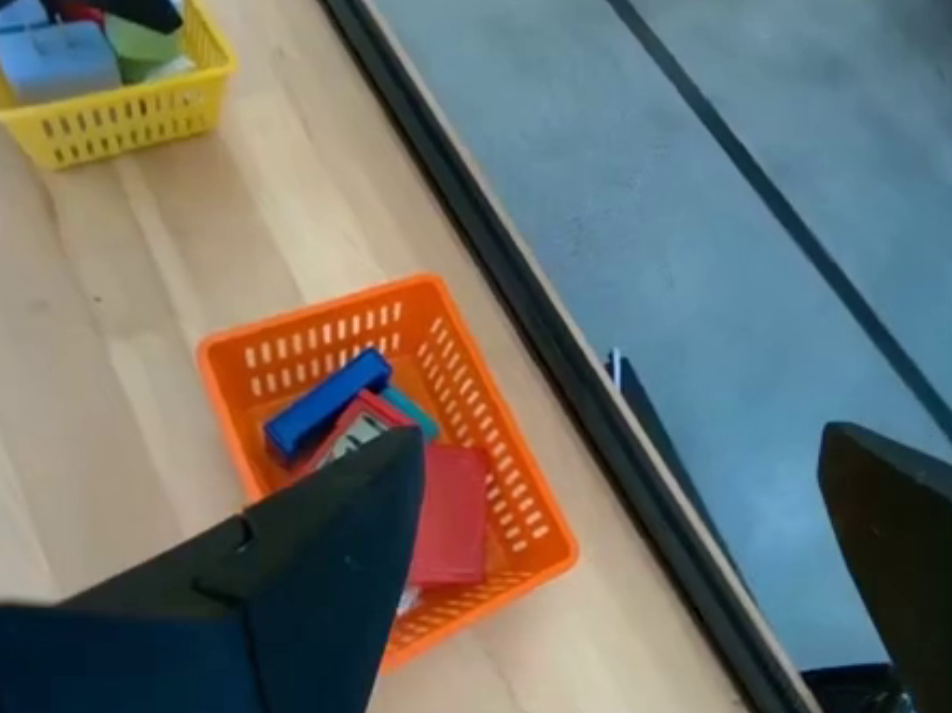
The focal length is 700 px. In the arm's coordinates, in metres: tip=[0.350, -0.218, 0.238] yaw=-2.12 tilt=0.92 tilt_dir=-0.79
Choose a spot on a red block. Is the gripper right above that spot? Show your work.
Red block: pixel (446, 507)
Where the gripper would land: (440, 623)
Gap right in the image ≈ 0.001 m
Gap up in the image ≈ 0.052 m
Image right, in the arm's axes = (cos(yaw), sin(yaw)) = (cos(-2.12), sin(-2.12)) = (-0.522, -0.853)
Image up, in the arm's axes = (-sin(yaw), cos(yaw)) = (0.853, -0.522)
Move = gap right × image right + gap up × image up = 0.001 × (-0.522, -0.853) + 0.052 × (0.853, -0.522) = (0.044, -0.028) m
Target = tip + move = (0.350, -0.218) + (0.044, -0.028) = (0.394, -0.246) m
Length of the move = √(0.044² + (-0.028)²) = 0.052 m
Lined up (within 0.02 m)? 0.052 ≥ 0.02, so no
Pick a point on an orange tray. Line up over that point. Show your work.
Orange tray: pixel (505, 470)
Where the gripper would land: (440, 623)
Gap right in the image ≈ 0.026 m
Gap up in the image ≈ 0.071 m
Image right, in the arm's axes = (cos(yaw), sin(yaw)) = (cos(-2.12), sin(-2.12)) = (-0.522, -0.853)
Image up, in the arm's axes = (-sin(yaw), cos(yaw)) = (0.853, -0.522)
Move = gap right × image right + gap up × image up = 0.026 × (-0.522, -0.853) + 0.071 × (0.853, -0.522) = (0.047, -0.059) m
Target = tip + move = (0.350, -0.218) + (0.047, -0.059) = (0.397, -0.277) m
Length of the move = √(0.047² + (-0.059)²) = 0.075 m
Lined up to begin with (within 0.02 m)? 0.075 ≥ 0.02, so no
